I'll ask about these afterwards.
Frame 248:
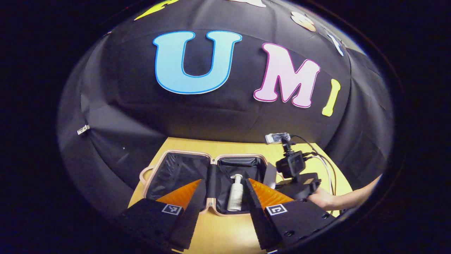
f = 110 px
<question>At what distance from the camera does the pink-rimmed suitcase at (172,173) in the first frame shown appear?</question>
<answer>38.0 centimeters</answer>
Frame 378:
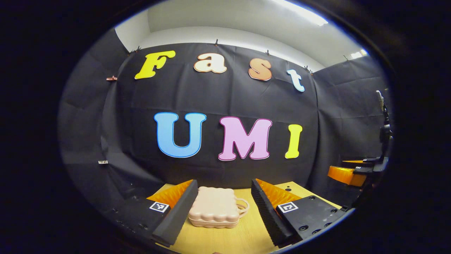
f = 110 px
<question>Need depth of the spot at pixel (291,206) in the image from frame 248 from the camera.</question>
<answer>6.0 centimeters</answer>
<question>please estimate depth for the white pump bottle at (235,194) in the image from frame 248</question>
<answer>35.2 centimeters</answer>
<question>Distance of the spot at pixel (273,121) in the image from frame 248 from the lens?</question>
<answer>55.2 centimeters</answer>
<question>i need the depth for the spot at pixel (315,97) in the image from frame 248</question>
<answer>47.6 centimeters</answer>
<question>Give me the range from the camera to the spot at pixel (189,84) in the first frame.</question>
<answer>37.6 centimeters</answer>
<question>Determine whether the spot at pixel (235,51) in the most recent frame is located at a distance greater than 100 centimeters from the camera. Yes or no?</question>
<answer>no</answer>
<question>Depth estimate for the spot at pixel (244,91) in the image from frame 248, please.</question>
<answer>43.0 centimeters</answer>
